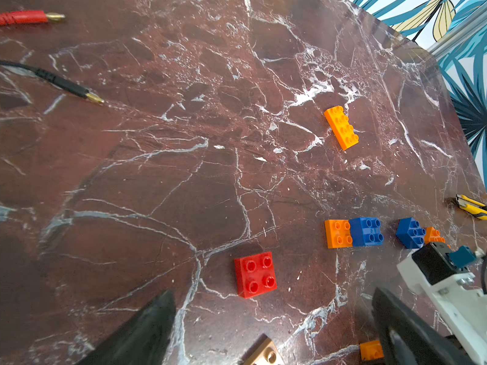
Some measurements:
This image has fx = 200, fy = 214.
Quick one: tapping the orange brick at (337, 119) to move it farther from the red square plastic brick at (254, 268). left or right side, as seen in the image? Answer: left
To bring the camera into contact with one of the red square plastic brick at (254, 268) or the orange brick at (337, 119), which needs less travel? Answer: the red square plastic brick
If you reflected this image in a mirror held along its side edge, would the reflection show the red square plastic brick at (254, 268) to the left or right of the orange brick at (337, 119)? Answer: right
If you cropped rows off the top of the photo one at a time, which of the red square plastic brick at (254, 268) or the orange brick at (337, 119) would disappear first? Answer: the orange brick
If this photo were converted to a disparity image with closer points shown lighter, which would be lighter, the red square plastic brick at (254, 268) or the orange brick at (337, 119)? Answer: the red square plastic brick
